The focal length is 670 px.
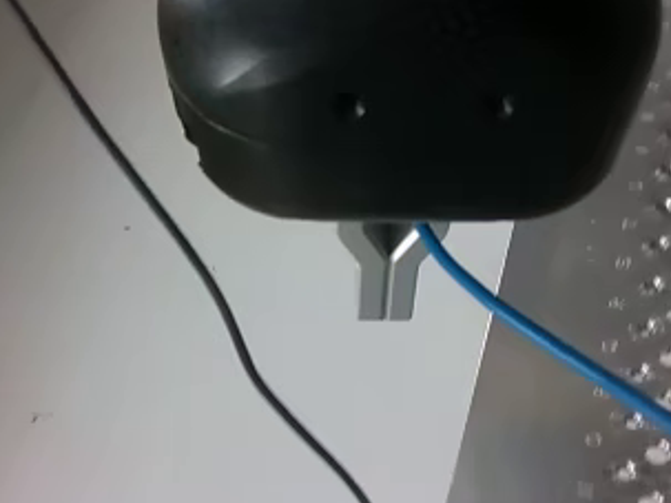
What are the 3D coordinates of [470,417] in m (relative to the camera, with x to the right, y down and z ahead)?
(0.057, 0.070, 0.282)

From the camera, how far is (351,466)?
29.3 cm

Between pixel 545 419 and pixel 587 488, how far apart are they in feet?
0.098

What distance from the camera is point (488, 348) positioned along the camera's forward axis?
0.294 m

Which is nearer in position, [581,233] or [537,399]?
[537,399]

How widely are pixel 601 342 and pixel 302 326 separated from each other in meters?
0.139

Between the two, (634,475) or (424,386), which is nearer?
(634,475)

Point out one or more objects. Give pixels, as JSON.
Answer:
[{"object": "thin black cord", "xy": [229, 320]}]

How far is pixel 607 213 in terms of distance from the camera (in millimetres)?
308

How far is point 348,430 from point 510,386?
0.244 ft

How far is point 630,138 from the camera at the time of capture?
323 millimetres

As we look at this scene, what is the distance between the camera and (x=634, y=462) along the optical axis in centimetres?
25.4

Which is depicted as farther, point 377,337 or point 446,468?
point 377,337

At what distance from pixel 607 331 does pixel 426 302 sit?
0.080 m

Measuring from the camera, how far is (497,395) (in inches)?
11.15

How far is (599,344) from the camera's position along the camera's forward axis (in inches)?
11.02

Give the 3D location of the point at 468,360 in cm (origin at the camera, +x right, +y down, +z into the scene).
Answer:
(5.9, 4.8, 29.6)

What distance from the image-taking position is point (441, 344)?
30.4cm
